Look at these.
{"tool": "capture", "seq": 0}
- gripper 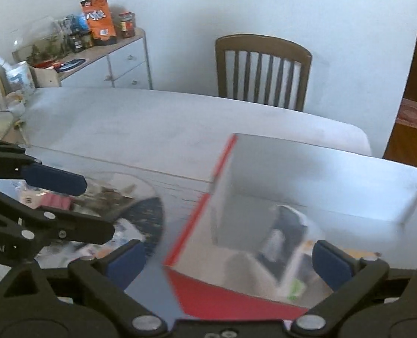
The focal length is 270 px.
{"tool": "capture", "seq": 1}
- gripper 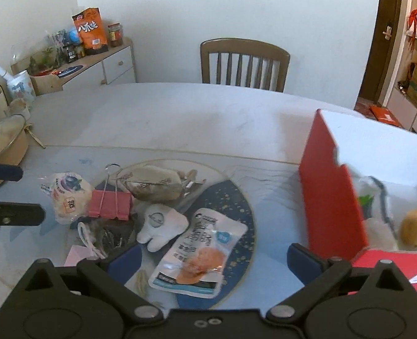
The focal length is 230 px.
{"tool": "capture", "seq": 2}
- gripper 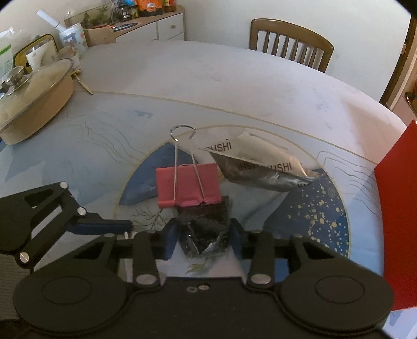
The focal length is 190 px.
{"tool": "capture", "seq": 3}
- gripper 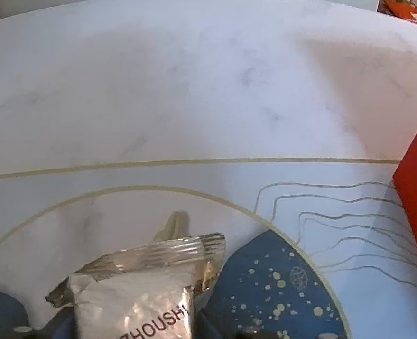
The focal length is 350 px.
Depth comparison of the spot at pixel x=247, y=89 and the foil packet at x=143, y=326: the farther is the spot at pixel x=247, y=89.
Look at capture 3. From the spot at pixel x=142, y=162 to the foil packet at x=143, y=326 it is 14 cm.
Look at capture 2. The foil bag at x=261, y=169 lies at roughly 14 cm from the camera.
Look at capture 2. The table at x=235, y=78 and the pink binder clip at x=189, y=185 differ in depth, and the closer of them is the pink binder clip.
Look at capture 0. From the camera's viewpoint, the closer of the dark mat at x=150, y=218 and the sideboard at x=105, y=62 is the dark mat.
